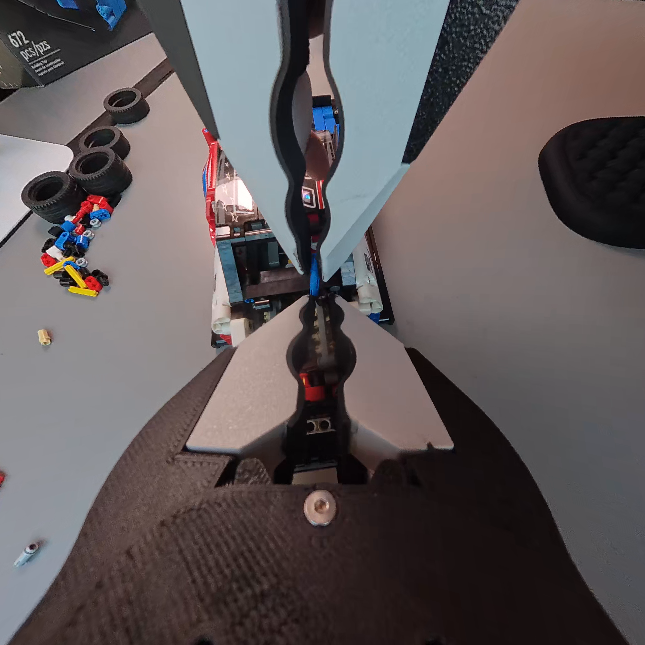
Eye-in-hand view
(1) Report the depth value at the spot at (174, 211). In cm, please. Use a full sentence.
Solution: The spot at (174, 211) is at a depth of 24.6 centimetres.
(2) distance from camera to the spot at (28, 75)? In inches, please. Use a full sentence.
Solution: Measured from the camera, the spot at (28, 75) is 13.1 inches away.
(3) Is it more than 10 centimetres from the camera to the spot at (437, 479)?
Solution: Nope
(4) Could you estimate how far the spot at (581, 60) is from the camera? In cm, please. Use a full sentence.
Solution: The camera is separated from the spot at (581, 60) by 29.3 centimetres.
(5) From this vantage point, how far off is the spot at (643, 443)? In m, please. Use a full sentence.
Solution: The z-distance from the camera to the spot at (643, 443) is 0.153 metres.
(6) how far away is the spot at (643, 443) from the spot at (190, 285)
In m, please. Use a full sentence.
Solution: A string stretched from the spot at (190, 285) to the spot at (643, 443) would measure 0.309 metres.
